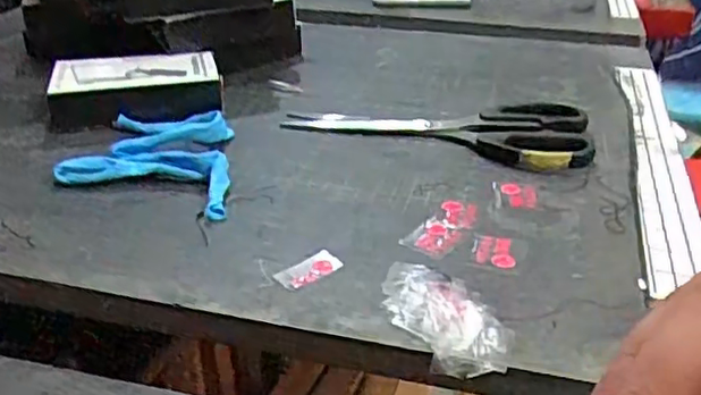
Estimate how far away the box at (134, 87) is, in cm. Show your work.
Endpoints: (46, 97), (223, 85)
Physical span ≈ 12.7 cm
Span in pixels = √((223 - 46)² + (97 - 85)²) = 177 px
Focal length ≈ 700 px
Distance from the camera = focal length · physical span / span in pixels = 700 · 12.7 / 177 = 50.2 cm
